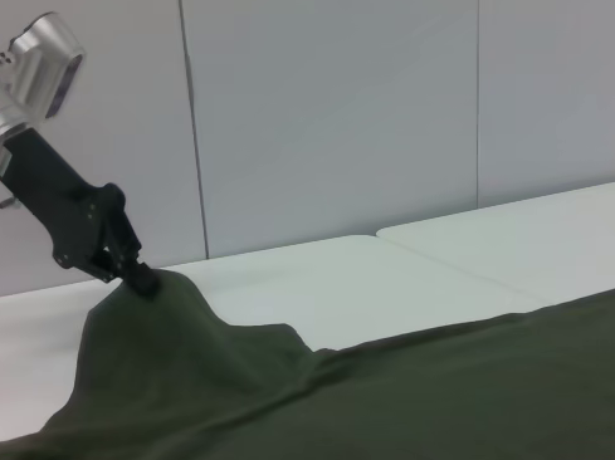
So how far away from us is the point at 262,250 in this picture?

914 millimetres

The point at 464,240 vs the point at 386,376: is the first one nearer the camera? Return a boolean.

false

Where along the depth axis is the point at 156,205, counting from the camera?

850 millimetres

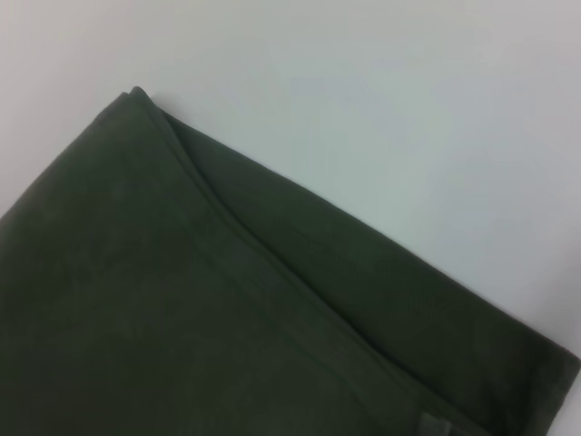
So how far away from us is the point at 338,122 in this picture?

283 millimetres

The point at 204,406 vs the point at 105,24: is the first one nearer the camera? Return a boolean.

true

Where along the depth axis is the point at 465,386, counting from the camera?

232 millimetres

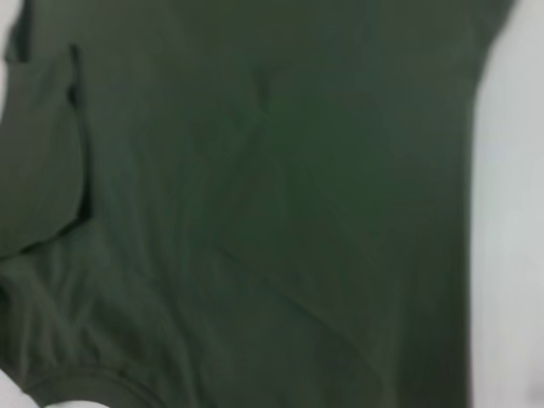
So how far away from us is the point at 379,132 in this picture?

285 millimetres

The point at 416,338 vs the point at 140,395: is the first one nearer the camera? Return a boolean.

true

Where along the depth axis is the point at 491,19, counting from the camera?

264 millimetres

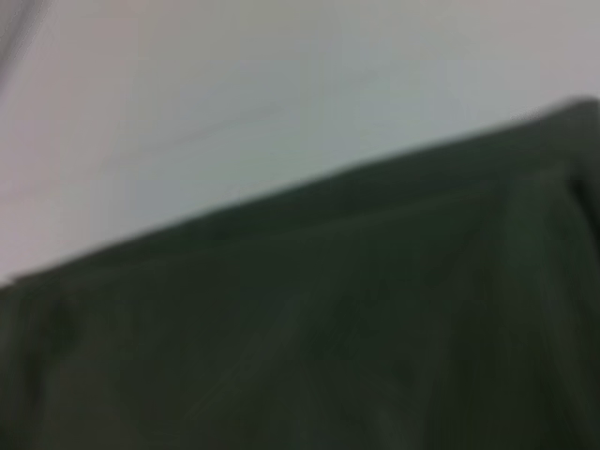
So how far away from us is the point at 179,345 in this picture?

368 millimetres

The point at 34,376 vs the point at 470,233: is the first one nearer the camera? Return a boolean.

false

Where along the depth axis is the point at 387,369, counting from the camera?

276 millimetres

